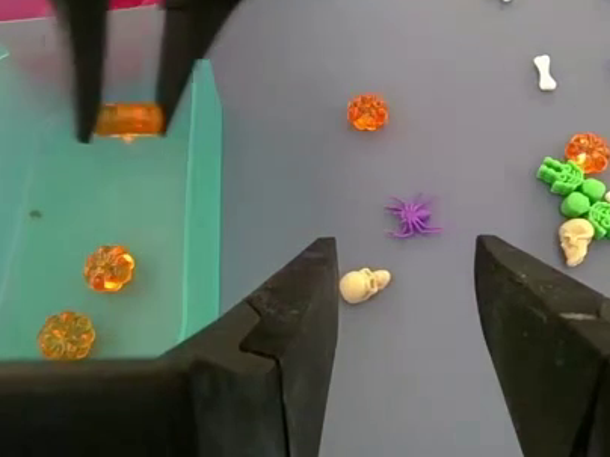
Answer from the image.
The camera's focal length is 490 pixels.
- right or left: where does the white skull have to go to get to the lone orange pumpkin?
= left
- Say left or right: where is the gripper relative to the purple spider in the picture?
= left
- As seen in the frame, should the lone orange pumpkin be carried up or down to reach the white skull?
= down
